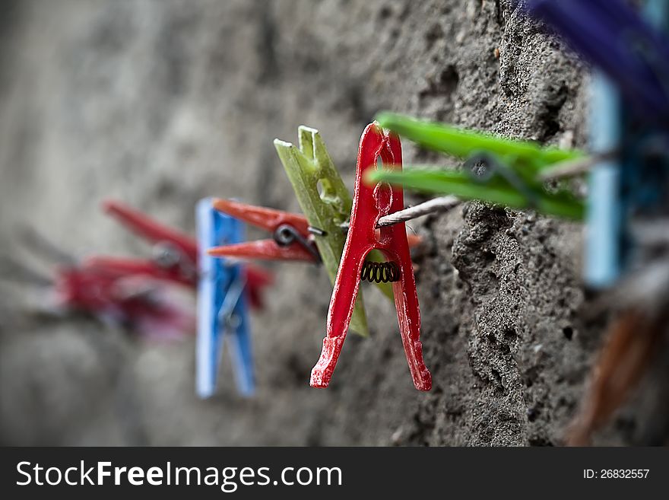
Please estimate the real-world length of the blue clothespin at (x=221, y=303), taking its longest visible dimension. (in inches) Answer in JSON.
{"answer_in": 3.0}
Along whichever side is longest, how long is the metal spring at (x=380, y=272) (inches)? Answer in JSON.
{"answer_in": 0.4}
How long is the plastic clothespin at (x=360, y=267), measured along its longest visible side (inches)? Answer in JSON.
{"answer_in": 3.0}
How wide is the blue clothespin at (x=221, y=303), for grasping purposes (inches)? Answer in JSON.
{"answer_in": 0.7}
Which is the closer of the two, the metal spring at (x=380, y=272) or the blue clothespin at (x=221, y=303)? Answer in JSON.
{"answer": "metal spring"}
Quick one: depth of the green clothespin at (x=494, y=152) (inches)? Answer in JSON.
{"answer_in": 10.3}
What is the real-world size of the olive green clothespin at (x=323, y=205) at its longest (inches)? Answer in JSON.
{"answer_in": 2.6}
